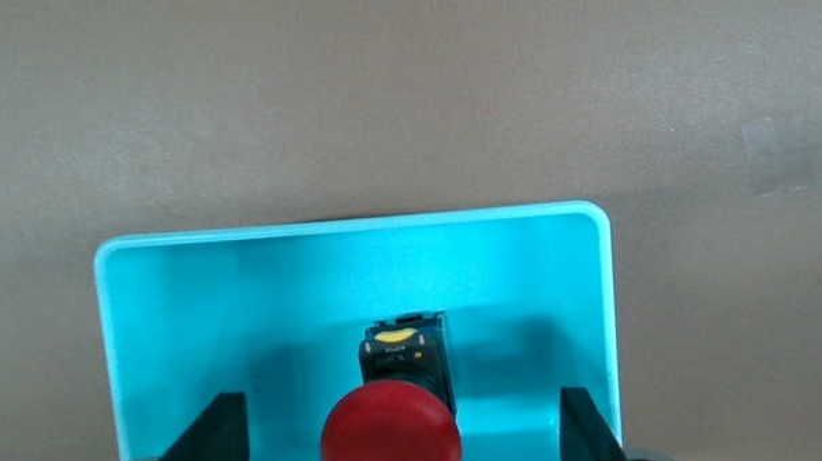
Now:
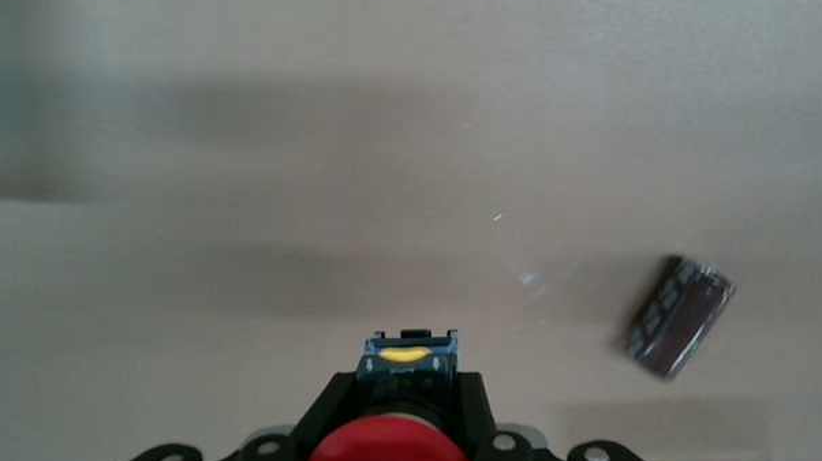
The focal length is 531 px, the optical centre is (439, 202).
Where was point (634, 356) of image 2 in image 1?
out of view
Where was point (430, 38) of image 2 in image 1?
out of view
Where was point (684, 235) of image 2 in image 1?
out of view
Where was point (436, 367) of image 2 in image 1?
moved
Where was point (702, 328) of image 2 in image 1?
out of view
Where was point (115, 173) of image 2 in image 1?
[741, 415]
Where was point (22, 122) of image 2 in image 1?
[631, 367]
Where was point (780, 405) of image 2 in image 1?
out of view
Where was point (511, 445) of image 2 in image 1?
on the gripper
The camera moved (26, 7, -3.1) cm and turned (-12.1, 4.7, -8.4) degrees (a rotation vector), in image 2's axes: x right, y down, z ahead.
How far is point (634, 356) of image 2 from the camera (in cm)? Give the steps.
In image 1: out of view, so can't triangulate
Depth ≈ 28.5 cm
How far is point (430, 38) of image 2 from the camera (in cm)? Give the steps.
In image 1: out of view, so can't triangulate
Depth ≈ 25.3 cm
